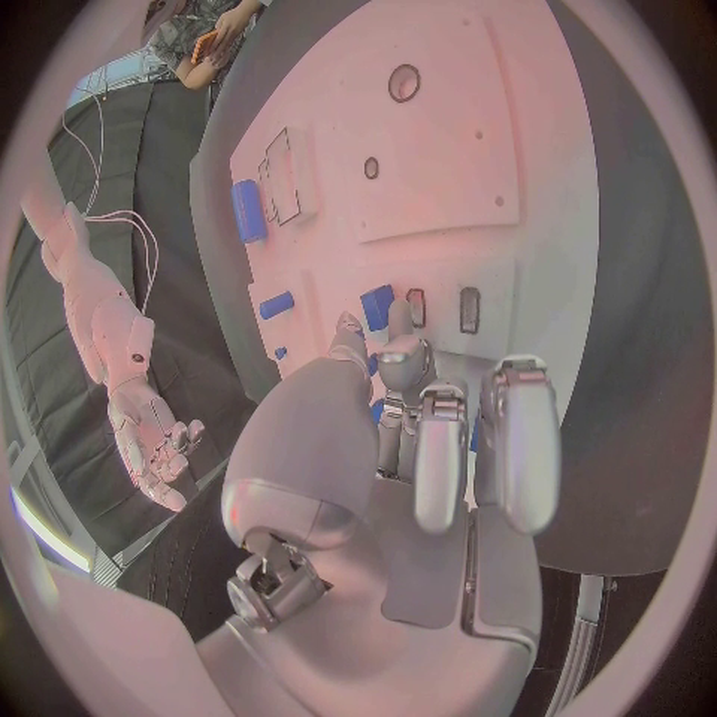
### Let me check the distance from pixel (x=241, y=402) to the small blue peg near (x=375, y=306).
142.3cm.

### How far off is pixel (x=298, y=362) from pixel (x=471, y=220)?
23.9cm.

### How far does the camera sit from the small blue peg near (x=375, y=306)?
13.1cm.

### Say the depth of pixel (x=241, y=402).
124.5cm.

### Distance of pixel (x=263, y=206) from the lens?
20.8cm.

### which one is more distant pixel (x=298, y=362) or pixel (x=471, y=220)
Pixel (x=298, y=362).

